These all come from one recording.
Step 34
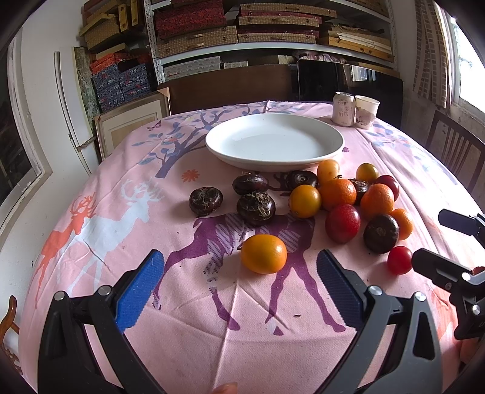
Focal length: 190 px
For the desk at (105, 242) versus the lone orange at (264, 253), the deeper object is the desk.
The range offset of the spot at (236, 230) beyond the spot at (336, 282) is 0.122 metres.
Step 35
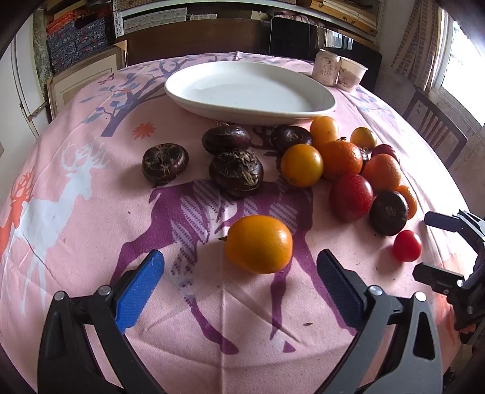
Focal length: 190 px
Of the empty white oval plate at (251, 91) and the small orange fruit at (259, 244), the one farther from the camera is the empty white oval plate.
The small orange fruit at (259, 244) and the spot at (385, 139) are 0.306 metres apart.
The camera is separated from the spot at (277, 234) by 0.102 metres.
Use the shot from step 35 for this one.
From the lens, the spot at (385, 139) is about 0.238 metres away.
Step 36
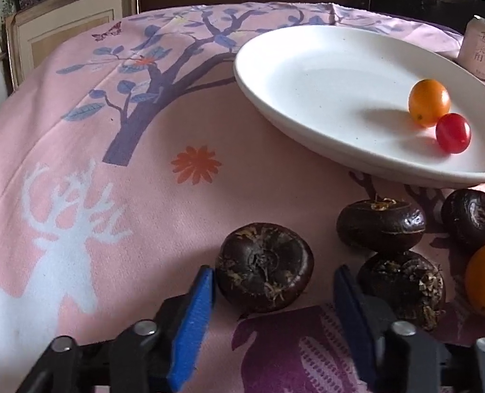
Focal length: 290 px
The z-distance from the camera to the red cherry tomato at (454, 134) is 0.161 metres.
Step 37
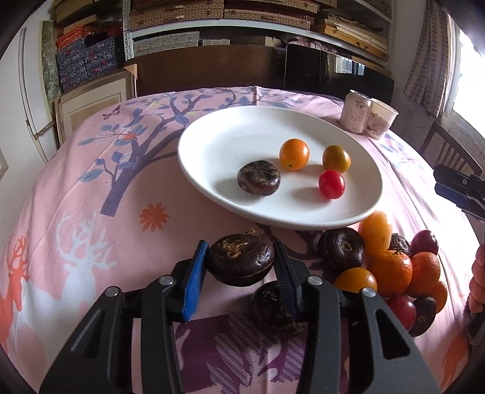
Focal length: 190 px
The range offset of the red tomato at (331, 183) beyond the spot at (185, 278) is 0.092 metres.
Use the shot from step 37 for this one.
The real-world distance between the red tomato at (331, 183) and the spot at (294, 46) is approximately 1.032 metres.
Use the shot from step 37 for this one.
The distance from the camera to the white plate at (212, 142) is 0.240 metres.
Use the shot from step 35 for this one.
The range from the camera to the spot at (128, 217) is 0.132 metres.
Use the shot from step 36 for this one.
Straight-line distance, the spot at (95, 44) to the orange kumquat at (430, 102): 0.459 metres.
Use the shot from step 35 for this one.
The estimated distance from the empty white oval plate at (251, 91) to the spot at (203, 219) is 0.239 metres.
